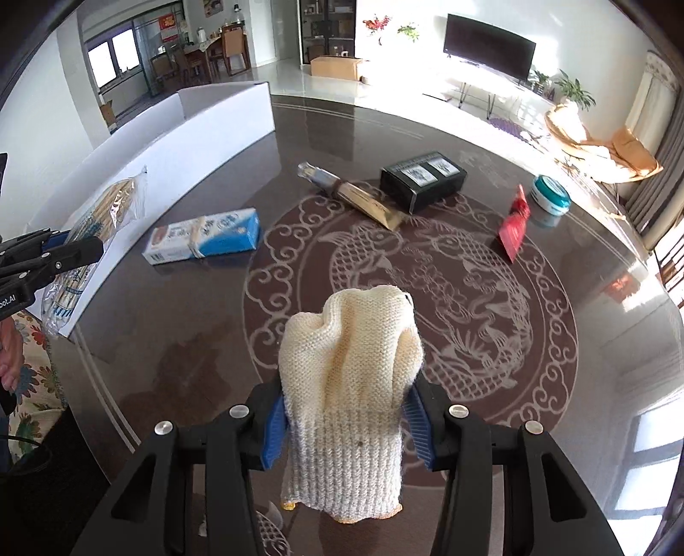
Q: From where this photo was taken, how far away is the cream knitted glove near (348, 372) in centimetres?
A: 9.8
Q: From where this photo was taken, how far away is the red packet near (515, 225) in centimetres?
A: 25.2
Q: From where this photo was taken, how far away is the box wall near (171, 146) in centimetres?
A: 26.0
